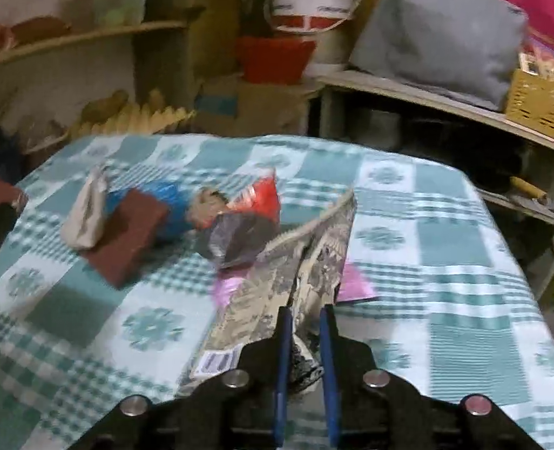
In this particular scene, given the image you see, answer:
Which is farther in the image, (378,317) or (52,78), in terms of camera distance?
(52,78)

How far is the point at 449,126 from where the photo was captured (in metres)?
0.946

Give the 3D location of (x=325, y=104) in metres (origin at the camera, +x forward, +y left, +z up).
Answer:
(0.831, -0.125, 0.318)

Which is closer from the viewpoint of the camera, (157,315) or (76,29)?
(157,315)

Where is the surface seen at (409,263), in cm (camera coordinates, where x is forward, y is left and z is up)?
(29.6, -12.5, -3.6)

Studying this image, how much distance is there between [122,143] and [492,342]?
59.7cm

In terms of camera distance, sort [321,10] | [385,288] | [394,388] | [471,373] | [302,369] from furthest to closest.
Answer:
[321,10]
[385,288]
[471,373]
[302,369]
[394,388]

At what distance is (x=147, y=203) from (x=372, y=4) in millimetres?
1065

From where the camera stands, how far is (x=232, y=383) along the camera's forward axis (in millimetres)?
75

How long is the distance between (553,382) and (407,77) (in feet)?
2.810

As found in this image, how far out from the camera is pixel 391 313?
0.244 meters

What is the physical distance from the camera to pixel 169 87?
88.4cm

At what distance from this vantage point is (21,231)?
325 mm

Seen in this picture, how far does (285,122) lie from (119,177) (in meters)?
0.444

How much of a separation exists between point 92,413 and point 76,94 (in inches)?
36.00

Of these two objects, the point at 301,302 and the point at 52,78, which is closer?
the point at 301,302

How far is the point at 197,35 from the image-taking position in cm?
81.0

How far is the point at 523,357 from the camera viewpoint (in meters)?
0.190

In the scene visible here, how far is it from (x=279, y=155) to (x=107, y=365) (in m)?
0.370

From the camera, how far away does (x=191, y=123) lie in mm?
895

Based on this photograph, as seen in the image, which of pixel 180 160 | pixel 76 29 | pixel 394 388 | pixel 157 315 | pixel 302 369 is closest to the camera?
pixel 394 388

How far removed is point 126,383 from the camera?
0.188 metres

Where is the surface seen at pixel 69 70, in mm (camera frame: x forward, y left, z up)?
(728, 593, 429)
